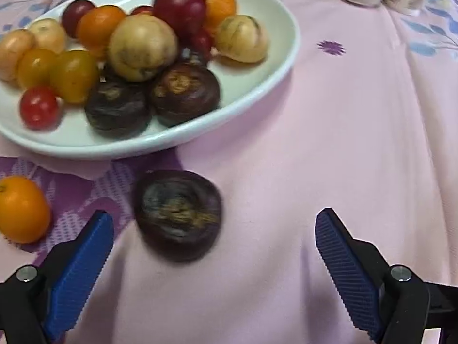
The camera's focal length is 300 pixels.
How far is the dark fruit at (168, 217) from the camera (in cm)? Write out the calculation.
Actual span ~ 4.1 cm
Edge pixels: (134, 217), (223, 217)
Span in pixels = 223 - 134 = 89 px
Depth = focal length * actual span / span in pixels = 300 * 4.1 / 89 = 13.8 cm
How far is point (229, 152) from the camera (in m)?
0.177
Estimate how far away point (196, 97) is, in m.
0.163
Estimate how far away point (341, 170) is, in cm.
16.6
